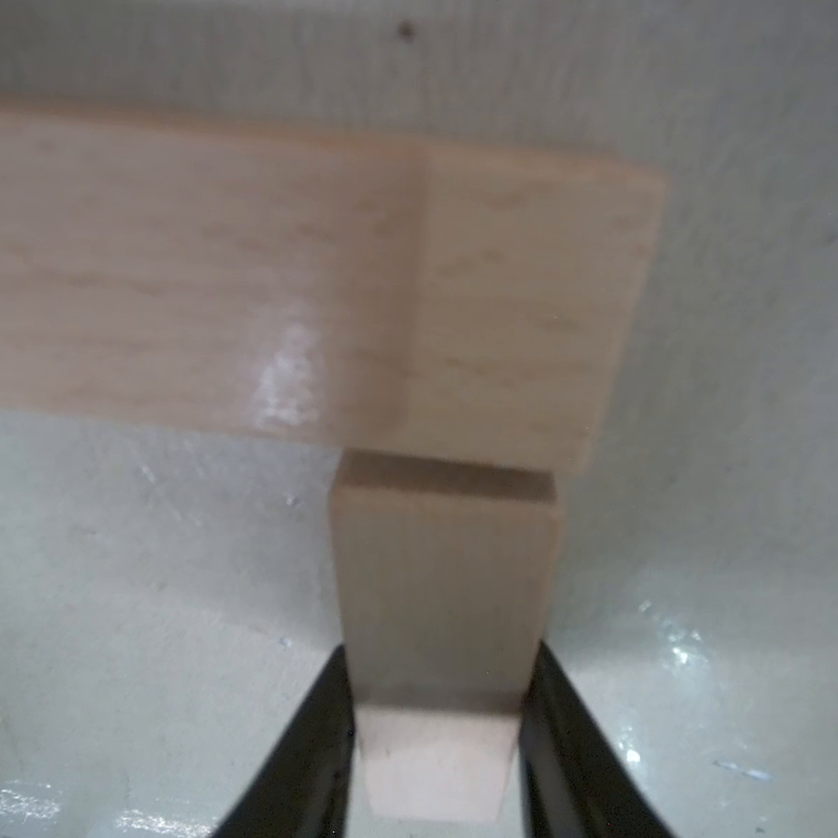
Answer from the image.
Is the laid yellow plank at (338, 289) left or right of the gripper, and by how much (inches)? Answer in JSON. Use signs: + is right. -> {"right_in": -0.4}
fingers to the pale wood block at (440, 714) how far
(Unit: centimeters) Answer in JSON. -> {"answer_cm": 1.3}
